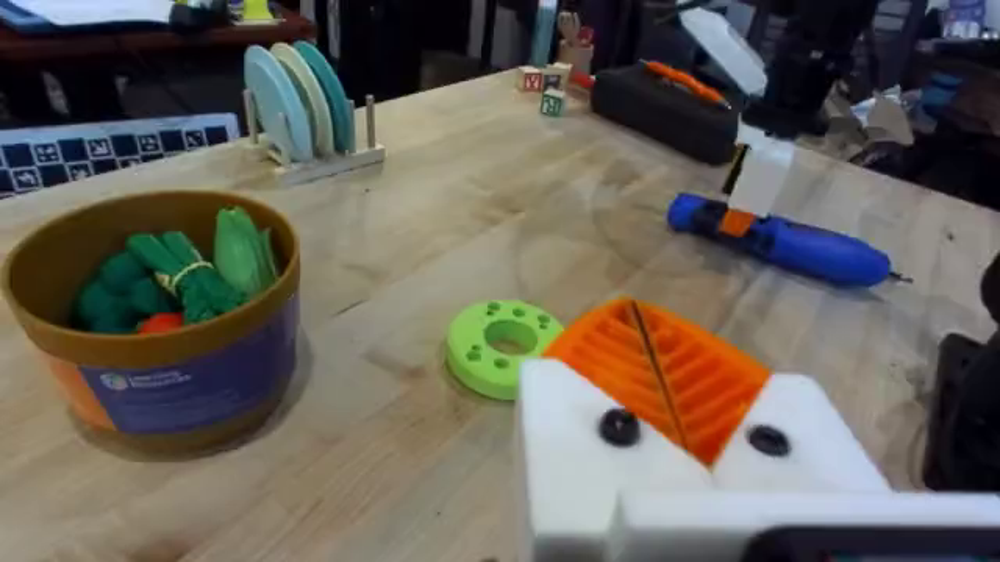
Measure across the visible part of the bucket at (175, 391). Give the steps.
Physical size ≈ 15.2 cm
Edge pixels: (150, 194), (150, 451)
Apparent size = 451 - 194 = 257 px
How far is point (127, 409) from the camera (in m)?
0.279
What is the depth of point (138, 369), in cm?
26.1
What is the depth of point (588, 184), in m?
0.665
